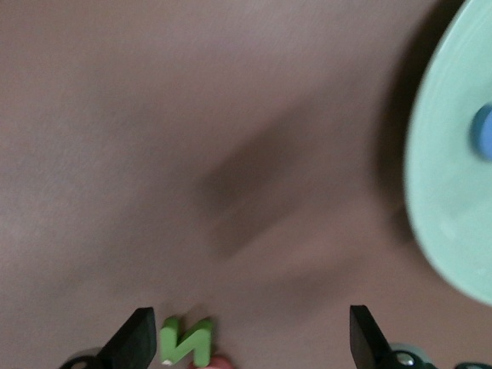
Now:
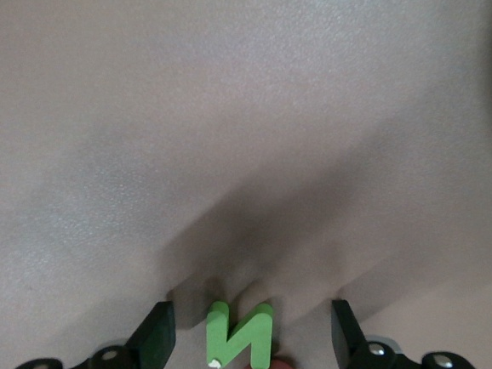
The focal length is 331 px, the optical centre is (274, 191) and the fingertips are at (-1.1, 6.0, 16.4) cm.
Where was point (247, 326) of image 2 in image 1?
[191, 337]
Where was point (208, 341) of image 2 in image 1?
[161, 347]
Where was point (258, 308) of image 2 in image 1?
[200, 324]
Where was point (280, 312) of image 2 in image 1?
[217, 325]
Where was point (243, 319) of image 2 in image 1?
[188, 331]
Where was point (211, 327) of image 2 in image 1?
[164, 338]
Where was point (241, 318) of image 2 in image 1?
[186, 330]
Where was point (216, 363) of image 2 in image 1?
[168, 362]
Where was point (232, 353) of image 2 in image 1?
[180, 355]
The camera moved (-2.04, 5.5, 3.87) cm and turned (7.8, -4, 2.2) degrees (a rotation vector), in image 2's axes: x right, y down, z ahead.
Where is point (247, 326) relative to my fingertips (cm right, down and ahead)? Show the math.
Same point in image 1: (191, 337)
Lens distortion: small
Corrected for the turn = (191, 337) rotated by (-7.8, 4, -2.2) degrees = (217, 395)
Parallax in y = 395 − 326 = 69 px
Pixels from centre = 395 − 191 = 204 px
Depth = (focal length × move down − pixels from centre × move ahead) ÷ parallax = (331 × 5.5 − 204 × 3.87) ÷ 69 = (1820.5 − 789.48) ÷ 69 = 1031.02 ÷ 69 = 14.9 cm
Right of the camera = (x − centre x) × depth ÷ focal length = (247 − 274) × 14.9 ÷ 331 = -1.2 cm
Down from the camera = (y − centre y) × depth ÷ focal length = (326 − 191) × 14.9 ÷ 331 = 6.1 cm
Offset = (right, down, depth) − fingertips = (-1.2, 6.1, 14.9) − (-1.1, 6.0, 16.4) = (-0.1, 0.1, -1.5) cm
Is that point where the fingertips would close? yes
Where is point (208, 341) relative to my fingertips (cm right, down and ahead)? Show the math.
Same point in image 1: (161, 347)
Lens distortion: small
Corrected for the turn = (161, 347) rotated by (-7.8, 4, -2.2) degrees = (186, 406)
Parallax in y = 406 − 341 = 65 px
Pixels from centre = 406 − 191 = 215 px
Depth = (focal length × move down − pixels from centre × move ahead) ÷ parallax = (331 × 5.5 − 215 × 3.87) ÷ 65 = (1820.5 − 832.05) ÷ 65 = 988.45 ÷ 65 = 15.2 cm
Right of the camera = (x − centre x) × depth ÷ focal length = (208 − 274) × 15.2 ÷ 331 = -3.0 cm
Down from the camera = (y − centre y) × depth ÷ focal length = (341 − 191) × 15.2 ÷ 331 = 6.9 cm
Offset = (right, down, depth) − fingertips = (-3.0, 6.9, 15.2) − (-1.1, 6.0, 16.4) = (-1.9, 0.9, -1.2) cm
Is that point where the fingertips would close? maybe
